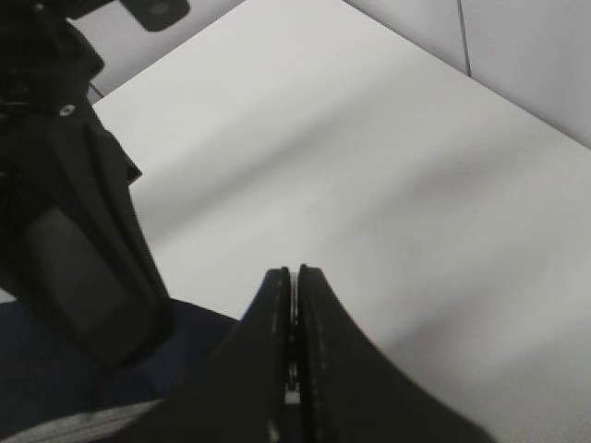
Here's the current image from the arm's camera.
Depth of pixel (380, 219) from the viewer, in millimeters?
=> 362
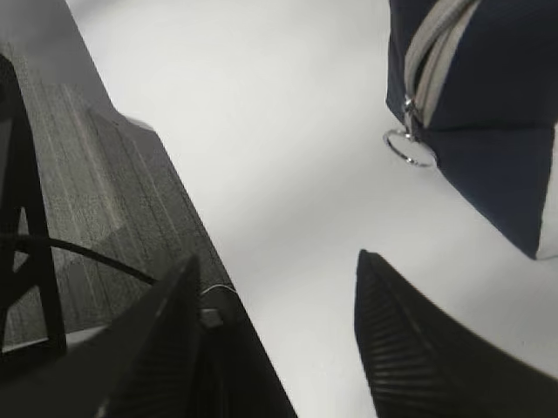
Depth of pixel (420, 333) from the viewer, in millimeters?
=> 79
